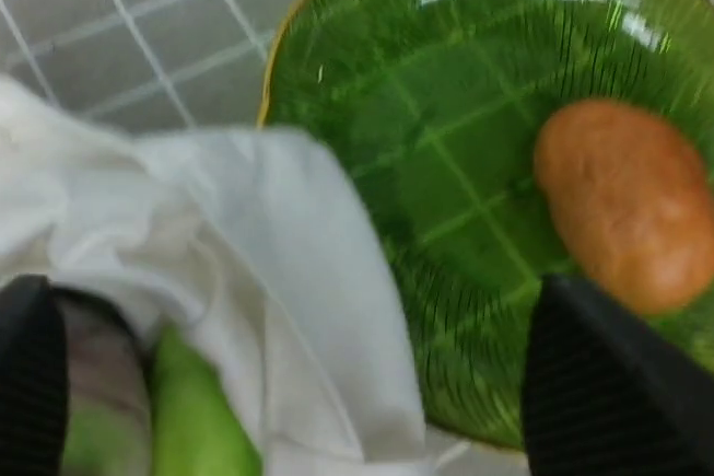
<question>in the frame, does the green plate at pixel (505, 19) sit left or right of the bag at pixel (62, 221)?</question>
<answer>right</answer>
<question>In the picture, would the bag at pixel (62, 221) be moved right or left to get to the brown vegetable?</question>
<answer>right</answer>
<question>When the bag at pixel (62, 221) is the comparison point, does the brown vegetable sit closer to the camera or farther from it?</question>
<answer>farther</answer>
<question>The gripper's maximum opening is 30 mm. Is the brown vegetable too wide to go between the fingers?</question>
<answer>yes</answer>
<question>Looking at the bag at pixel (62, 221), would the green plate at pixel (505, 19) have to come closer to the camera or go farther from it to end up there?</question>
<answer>closer</answer>
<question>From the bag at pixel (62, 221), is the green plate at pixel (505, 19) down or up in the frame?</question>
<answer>up</answer>
